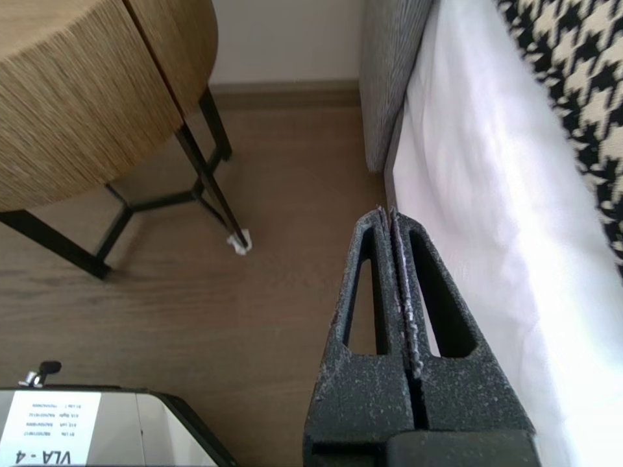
Question: Please report the distance between the lens and the white sheet @ (x=486, y=213). Measure in mm. Answer in a sentence.
Answer: The distance from the camera to the white sheet @ (x=486, y=213) comes out to 302 mm.

Question: Please report the distance between the lens and the point at (x=26, y=408). Measure in mm. Answer in a sentence.
Answer: The distance from the camera to the point at (x=26, y=408) comes out to 514 mm.

Question: Please report the distance between the lens and the point at (x=150, y=251). Measure in mm. Answer in a sentence.
Answer: The distance from the camera to the point at (x=150, y=251) comes out to 857 mm.

Question: Please report the distance between the lens and the point at (x=296, y=21). Measure in mm. Answer in a sentence.
Answer: The distance from the camera to the point at (x=296, y=21) comes out to 793 mm.

Question: Please report the distance between the lens and the point at (x=81, y=351). Measure in mm. Answer in a sentence.
Answer: The distance from the camera to the point at (x=81, y=351) comes out to 787 mm.

Question: Please report the distance between the lens and the point at (x=12, y=109). Measure in mm. Answer in a sentence.
Answer: The distance from the camera to the point at (x=12, y=109) comes out to 318 mm.

Question: distance from camera to the point at (x=520, y=284)? Measure in mm. Answer in a sentence.
Answer: The point at (x=520, y=284) has a depth from the camera of 258 mm.

Question: Give the depth of the point at (x=457, y=137) relative to the camera. Measure in mm. Answer in a sentence.
Answer: From the viewpoint of this photo, the point at (x=457, y=137) is 354 mm away.

